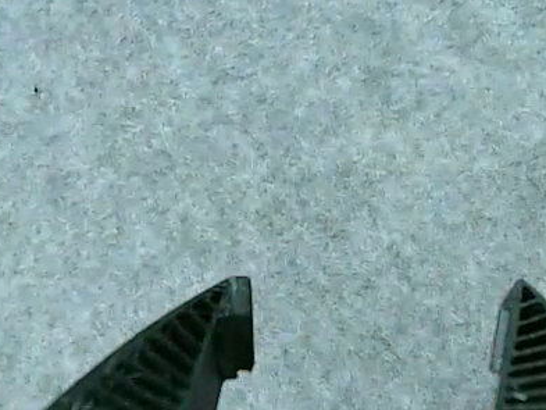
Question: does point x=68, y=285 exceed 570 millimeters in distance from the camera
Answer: No.

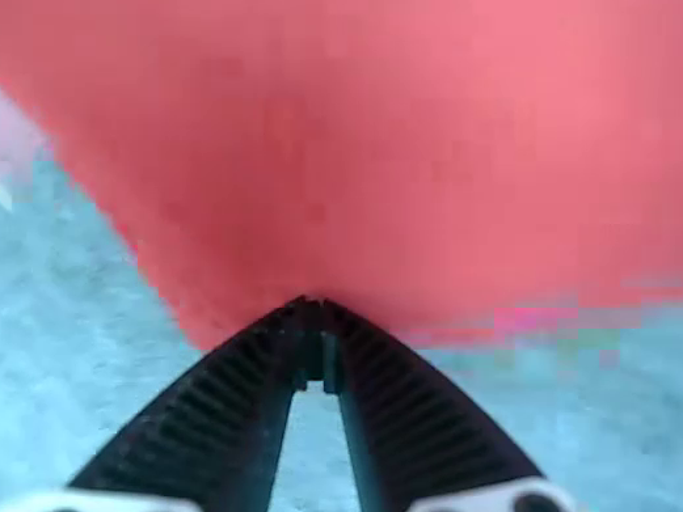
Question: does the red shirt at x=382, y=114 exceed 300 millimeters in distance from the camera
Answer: No.

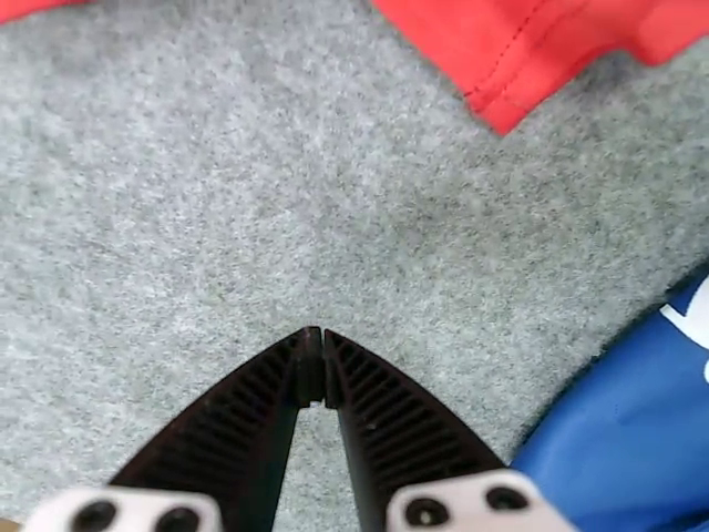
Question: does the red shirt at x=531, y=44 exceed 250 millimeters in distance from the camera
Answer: No.

